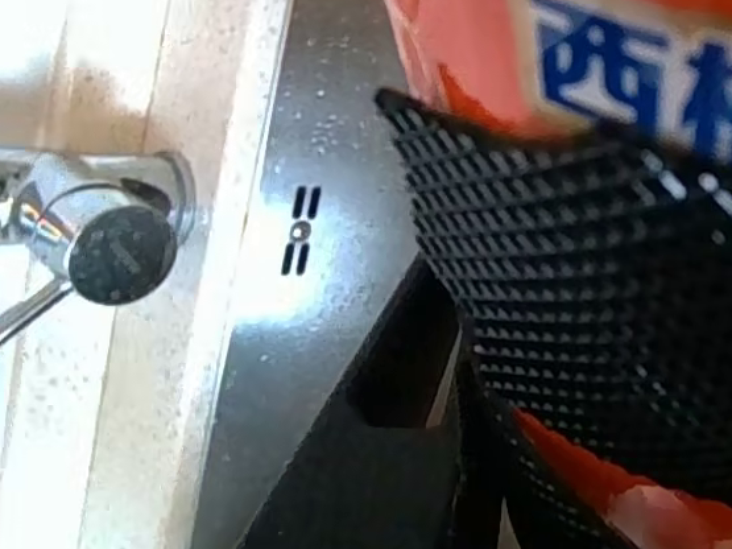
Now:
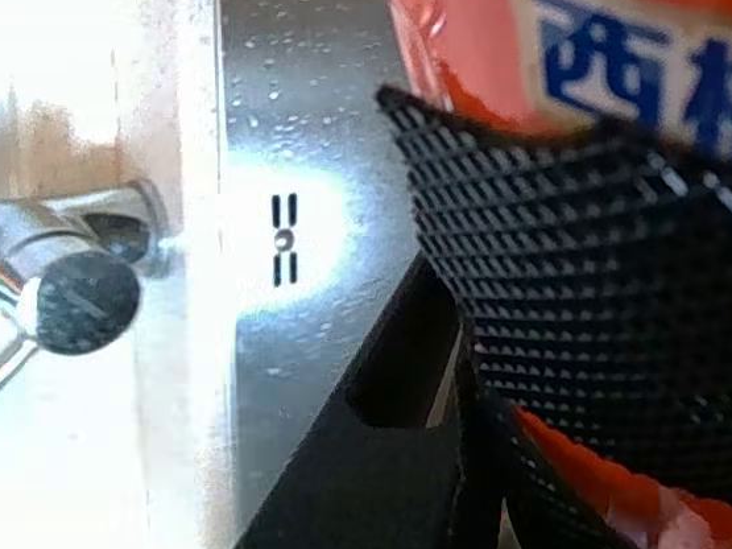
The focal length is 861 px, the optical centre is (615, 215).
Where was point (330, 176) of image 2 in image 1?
[353, 176]
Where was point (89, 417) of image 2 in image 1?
[52, 382]
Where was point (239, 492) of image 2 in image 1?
[209, 473]
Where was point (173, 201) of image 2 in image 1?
[207, 177]
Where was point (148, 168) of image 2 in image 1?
[181, 142]
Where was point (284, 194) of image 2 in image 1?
[309, 187]
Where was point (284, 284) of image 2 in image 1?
[291, 274]
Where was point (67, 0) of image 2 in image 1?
out of view
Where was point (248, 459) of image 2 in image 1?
[222, 442]
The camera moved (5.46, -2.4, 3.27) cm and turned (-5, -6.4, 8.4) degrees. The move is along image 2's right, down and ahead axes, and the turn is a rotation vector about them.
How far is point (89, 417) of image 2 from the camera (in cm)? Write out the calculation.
In image 1: (52, 382)
Lens distortion: small
With the camera's turn undone = (52, 382) rotated by (5, 6.4, -8.4) degrees = (210, 365)
Parallax in x = 210 - 89 = 121 px
Pixels from centre = 210 - 615 = -405 px
Depth = (focal length * move right - pixels from centre * move ahead) / parallax = (861 * 5.46 - (-405) * 3.27) / 121 = (4701.06 - (-1324.35)) / 121 = 6025.41 / 121 = 49.8 cm
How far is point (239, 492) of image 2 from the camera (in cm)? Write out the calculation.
In image 1: (209, 473)
Lens distortion: small
With the camera's turn undone = (209, 473) rotated by (5, 6.4, -8.4) degrees = (362, 430)
Parallax in x = 362 - 239 = 123 px
Pixels from centre = 362 - 615 = -253 px
Depth = (focal length * move right - pixels from centre * move ahead) / parallax = (861 * 5.46 - (-253) * 3.27) / 123 = (4701.06 - (-827.31)) / 123 = 5528.37 / 123 = 44.9 cm
